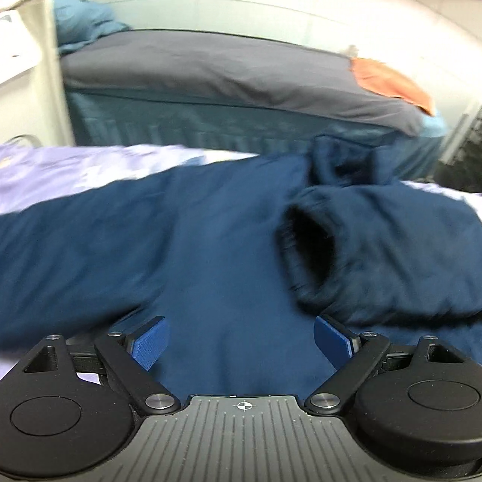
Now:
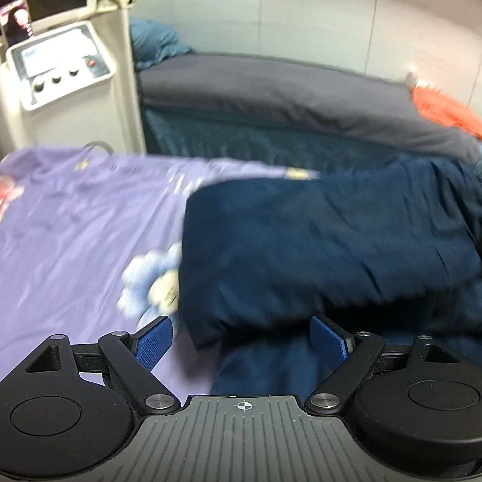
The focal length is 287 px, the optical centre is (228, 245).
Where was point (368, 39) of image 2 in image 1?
[309, 11]
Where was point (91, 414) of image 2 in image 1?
on the gripper
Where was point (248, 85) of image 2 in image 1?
[177, 61]
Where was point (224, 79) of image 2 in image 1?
[153, 56]
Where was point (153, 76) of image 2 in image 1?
[83, 57]
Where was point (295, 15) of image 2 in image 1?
out of view
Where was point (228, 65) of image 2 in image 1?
[160, 41]
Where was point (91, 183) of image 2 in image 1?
[10, 183]
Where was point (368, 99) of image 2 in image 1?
[304, 71]
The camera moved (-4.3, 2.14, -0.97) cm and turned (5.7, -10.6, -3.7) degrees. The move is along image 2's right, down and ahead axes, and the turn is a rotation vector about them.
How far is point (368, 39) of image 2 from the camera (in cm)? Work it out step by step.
Same point in image 1: (309, 11)
Lens distortion: too large to triangulate
Estimated depth ≈ 93.4 cm
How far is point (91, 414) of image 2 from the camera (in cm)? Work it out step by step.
Same point in image 1: it moves with the camera, so can't triangulate
Estimated depth ≈ 5.1 cm
